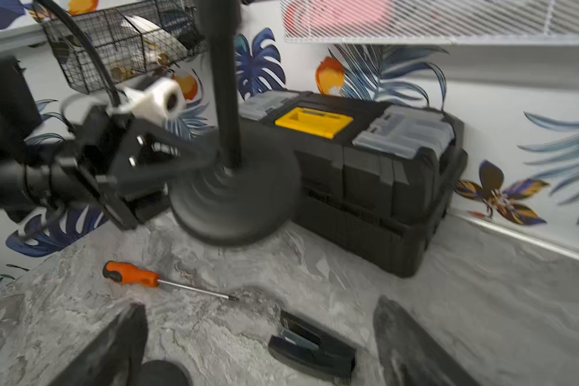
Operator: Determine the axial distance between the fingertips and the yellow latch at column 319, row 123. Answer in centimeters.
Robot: ~40.7 cm
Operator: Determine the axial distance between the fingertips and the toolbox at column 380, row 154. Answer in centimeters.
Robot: ~28.5 cm
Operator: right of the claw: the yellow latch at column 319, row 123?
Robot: yes
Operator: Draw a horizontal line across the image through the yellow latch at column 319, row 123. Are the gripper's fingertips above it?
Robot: no
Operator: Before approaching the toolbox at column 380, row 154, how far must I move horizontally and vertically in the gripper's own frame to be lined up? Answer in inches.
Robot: right: 5.9 in, down: 3.5 in
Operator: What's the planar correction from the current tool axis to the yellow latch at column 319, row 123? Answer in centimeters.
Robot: right: 9.0 cm, down: 9.5 cm
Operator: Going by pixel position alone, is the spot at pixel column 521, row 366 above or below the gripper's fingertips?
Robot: below
